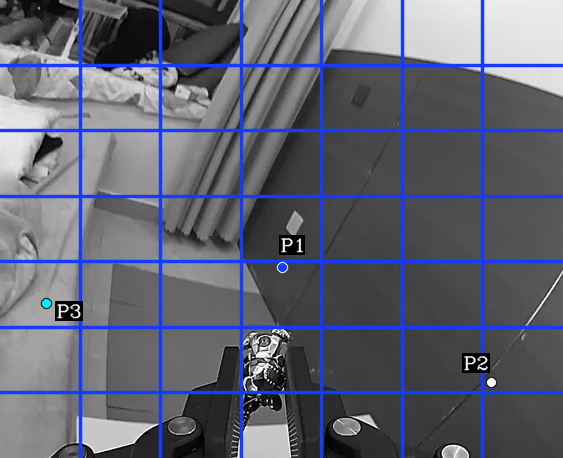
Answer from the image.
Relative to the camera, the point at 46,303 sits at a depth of forty-two centimetres.
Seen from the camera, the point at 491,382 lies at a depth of sixty-five centimetres.
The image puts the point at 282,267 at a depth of one hundred fifty-two centimetres.
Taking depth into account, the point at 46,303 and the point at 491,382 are eighty-eight centimetres apart.
